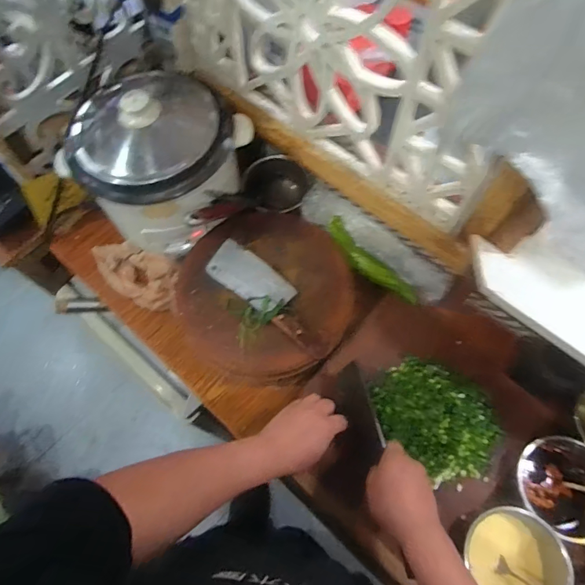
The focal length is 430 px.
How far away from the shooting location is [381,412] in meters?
0.67

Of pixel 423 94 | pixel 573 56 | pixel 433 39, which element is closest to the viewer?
pixel 573 56

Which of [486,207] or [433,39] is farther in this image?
[486,207]

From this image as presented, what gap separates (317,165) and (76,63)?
425 mm

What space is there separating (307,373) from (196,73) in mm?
579

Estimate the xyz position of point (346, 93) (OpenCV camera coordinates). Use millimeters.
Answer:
(76, -281, 610)

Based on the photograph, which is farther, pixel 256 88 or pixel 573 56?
pixel 256 88

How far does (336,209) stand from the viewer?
82.8 cm

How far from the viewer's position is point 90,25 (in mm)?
665

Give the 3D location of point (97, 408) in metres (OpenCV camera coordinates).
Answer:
(-0.685, 0.406, 1.488)

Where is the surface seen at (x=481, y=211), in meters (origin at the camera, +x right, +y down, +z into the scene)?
(0.249, -0.107, 0.577)

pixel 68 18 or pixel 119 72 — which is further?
pixel 119 72

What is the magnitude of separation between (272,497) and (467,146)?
45.47 inches

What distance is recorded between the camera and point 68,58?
26.46 inches

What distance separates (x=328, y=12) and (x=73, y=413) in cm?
147.2

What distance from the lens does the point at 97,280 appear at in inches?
33.12

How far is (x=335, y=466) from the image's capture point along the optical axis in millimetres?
646

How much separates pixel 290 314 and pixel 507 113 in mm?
405

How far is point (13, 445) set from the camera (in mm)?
1373

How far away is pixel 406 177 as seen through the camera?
0.64 metres

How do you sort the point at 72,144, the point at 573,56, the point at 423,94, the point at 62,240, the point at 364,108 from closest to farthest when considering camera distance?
the point at 573,56, the point at 423,94, the point at 364,108, the point at 72,144, the point at 62,240

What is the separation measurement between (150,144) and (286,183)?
0.30 metres

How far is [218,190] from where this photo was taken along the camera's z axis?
718 mm
